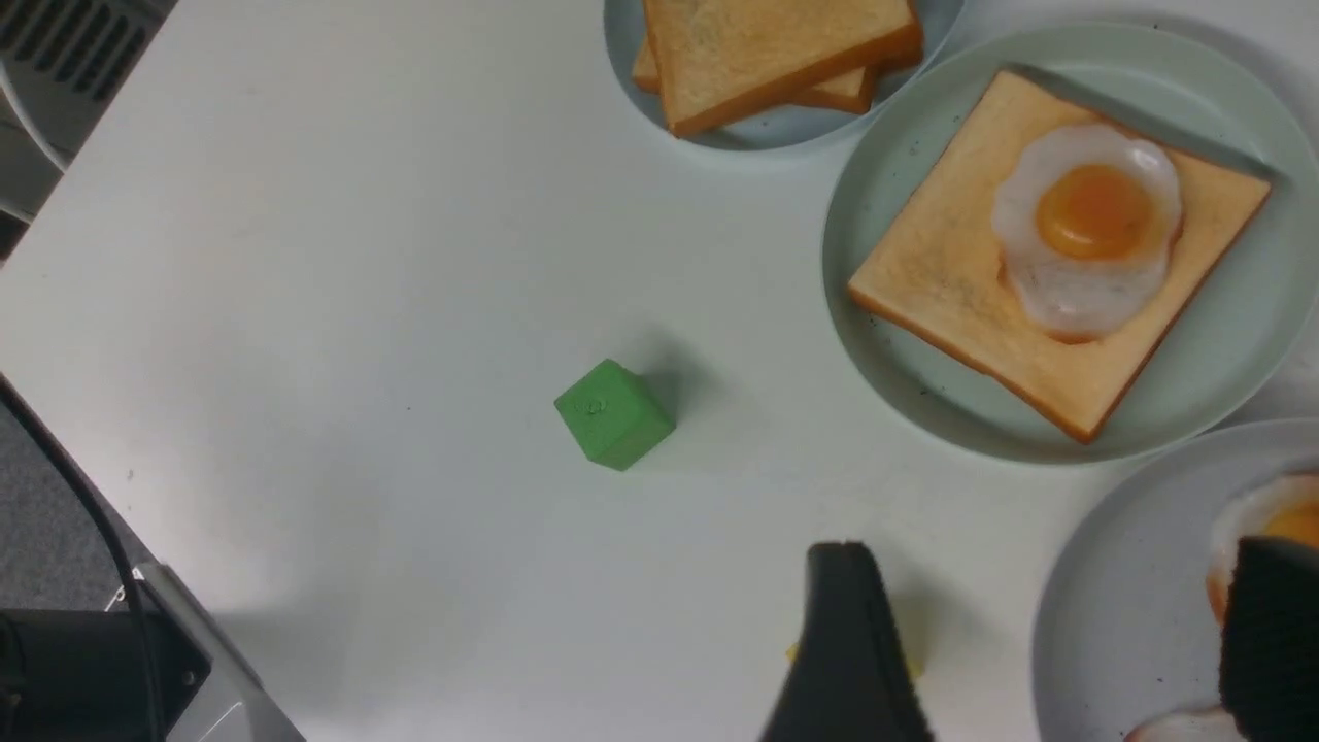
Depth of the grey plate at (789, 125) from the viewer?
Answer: 44.7 cm
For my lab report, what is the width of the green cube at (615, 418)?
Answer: 3.9 cm
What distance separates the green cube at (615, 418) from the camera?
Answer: 41.3 cm
